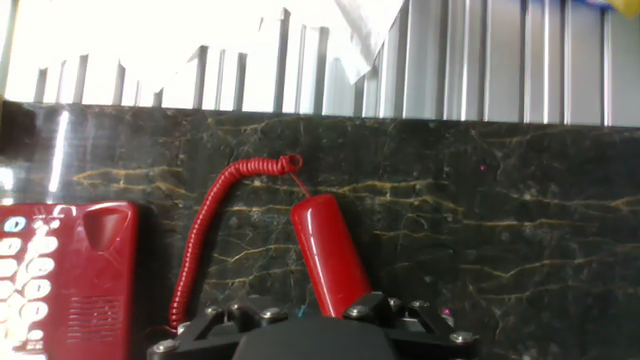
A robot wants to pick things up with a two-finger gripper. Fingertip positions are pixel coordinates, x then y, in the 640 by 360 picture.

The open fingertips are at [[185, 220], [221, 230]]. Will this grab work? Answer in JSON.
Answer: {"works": true}

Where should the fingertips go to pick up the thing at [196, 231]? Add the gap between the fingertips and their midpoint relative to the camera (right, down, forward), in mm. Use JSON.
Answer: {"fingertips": [[191, 205], [224, 229]], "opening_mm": 40, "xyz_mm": [-110, 39, 429]}

